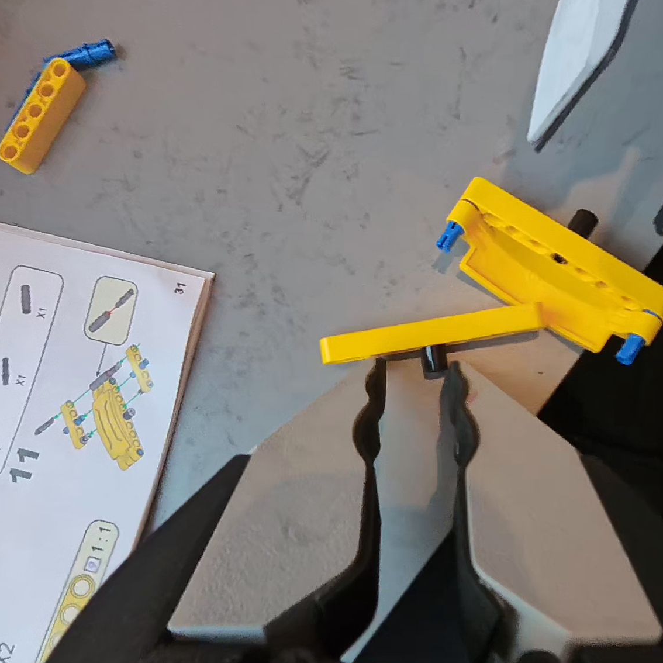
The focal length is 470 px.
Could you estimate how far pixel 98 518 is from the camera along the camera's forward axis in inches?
6.36

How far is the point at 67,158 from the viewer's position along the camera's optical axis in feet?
0.647

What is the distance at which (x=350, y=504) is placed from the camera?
80 millimetres

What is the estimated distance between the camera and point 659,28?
0.526ft

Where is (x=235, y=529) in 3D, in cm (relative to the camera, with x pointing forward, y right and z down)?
(7.8, -1.5, 3.4)

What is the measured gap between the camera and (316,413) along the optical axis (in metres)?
0.107

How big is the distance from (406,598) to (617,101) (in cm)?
18.0

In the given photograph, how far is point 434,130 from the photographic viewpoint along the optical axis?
0.559 feet

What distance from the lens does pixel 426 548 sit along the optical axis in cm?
13.9

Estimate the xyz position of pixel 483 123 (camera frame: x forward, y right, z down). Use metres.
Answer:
(0.167, 0.054, -0.069)

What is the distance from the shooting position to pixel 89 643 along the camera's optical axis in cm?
6.3

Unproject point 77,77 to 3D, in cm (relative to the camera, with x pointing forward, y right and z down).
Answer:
(19.8, -8.2, -8.3)

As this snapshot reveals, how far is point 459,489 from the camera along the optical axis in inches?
3.21
